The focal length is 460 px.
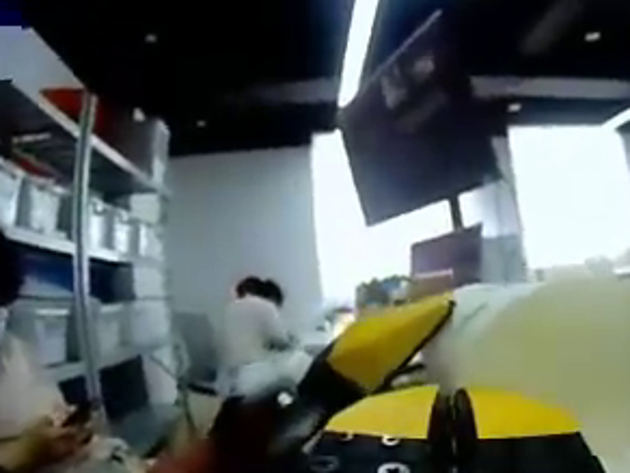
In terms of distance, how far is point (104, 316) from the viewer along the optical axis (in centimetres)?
233.7

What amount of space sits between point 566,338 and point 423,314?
0.06 m

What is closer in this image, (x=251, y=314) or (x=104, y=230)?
(x=104, y=230)

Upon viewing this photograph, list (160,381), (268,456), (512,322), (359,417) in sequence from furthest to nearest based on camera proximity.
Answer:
(160,381) → (268,456) → (512,322) → (359,417)

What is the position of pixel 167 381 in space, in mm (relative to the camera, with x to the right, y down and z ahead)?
(-1311, 1218, 3624)

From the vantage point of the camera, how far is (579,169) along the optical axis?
4757 millimetres

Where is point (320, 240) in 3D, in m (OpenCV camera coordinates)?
(0.056, 0.045, 4.826)

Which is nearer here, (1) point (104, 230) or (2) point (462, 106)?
(2) point (462, 106)

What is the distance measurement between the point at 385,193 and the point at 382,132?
16.1 centimetres

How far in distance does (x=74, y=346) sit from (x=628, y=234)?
5553 millimetres

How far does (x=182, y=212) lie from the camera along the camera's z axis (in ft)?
16.20

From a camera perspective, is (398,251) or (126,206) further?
(398,251)

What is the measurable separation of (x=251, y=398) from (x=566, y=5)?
141.37 inches

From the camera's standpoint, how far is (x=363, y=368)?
0.545 ft

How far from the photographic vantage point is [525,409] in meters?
0.09

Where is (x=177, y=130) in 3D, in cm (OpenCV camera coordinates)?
(-150.4, -105.6, 464.6)

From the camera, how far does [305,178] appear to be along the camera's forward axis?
4.97m

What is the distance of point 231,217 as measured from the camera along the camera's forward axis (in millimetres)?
4917

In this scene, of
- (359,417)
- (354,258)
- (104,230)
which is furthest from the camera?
(354,258)

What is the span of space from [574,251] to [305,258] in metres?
3.02

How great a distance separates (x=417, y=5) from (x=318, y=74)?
1.14 meters

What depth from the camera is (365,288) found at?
3.21 m

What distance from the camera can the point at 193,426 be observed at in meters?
3.28
